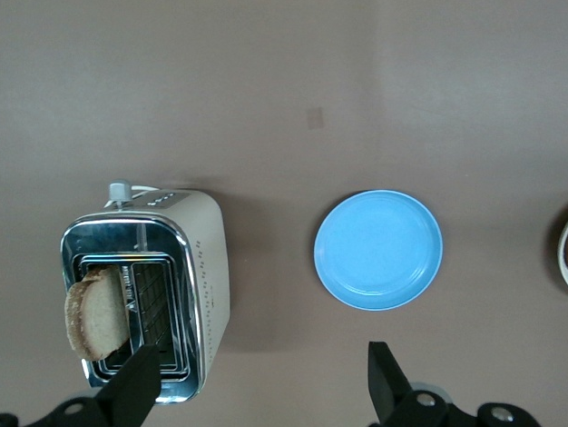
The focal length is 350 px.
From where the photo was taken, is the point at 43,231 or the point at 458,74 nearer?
the point at 458,74

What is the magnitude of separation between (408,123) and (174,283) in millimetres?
395

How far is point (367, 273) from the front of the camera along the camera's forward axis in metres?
0.568

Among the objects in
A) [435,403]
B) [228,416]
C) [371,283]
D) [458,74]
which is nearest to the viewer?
[435,403]

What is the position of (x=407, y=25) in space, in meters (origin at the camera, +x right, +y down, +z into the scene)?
(0.174, -0.263, 0.490)

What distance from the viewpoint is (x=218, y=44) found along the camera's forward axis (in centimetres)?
50.5

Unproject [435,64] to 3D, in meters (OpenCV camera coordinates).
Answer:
(0.218, -0.214, 0.500)

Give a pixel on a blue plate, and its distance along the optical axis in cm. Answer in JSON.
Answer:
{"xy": [378, 250], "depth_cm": 55.9}

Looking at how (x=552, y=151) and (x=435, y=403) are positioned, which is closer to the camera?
(x=435, y=403)

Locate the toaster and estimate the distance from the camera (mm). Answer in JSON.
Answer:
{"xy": [200, 277], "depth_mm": 418}

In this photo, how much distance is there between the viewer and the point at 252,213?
562 millimetres

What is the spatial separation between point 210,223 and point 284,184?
0.137 metres

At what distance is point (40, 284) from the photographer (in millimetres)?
603

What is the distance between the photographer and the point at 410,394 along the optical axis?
10.5cm

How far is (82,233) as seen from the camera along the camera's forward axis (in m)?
0.386

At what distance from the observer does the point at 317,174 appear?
543 millimetres

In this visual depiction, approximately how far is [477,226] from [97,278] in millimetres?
542

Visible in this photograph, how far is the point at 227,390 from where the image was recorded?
2.110ft

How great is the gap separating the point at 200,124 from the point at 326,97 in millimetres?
192
